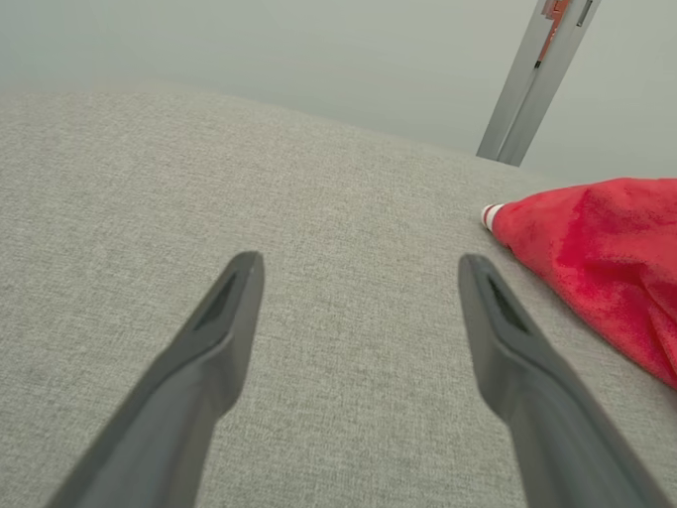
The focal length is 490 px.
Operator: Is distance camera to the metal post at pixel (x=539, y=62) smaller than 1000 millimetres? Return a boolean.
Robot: true
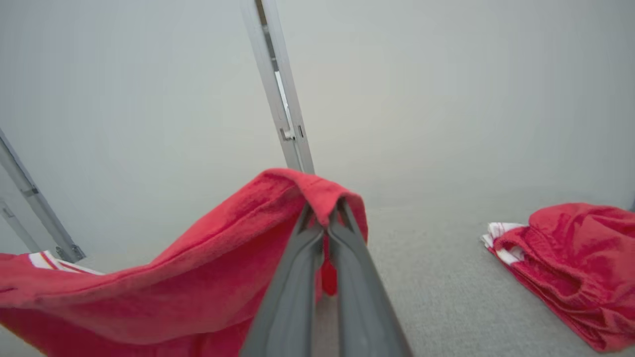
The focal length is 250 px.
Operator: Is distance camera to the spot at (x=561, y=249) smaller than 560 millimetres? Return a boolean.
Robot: true
